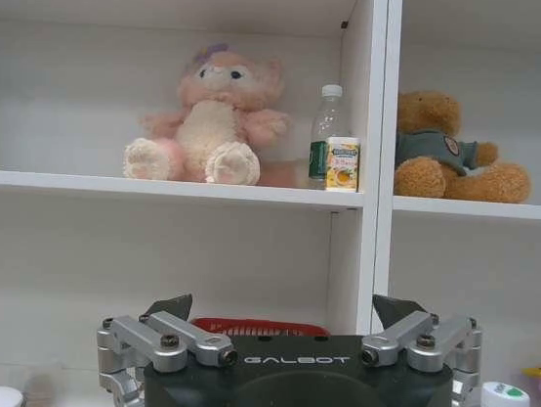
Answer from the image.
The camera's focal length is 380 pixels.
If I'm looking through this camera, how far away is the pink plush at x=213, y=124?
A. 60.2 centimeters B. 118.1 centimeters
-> A
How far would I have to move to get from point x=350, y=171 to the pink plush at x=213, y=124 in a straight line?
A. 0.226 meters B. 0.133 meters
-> A
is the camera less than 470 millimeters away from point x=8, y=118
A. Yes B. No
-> B
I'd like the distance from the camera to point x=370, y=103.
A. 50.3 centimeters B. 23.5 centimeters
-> A
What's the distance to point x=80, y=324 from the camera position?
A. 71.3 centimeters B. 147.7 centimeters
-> A
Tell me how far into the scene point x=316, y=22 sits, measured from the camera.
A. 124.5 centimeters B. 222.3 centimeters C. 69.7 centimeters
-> C
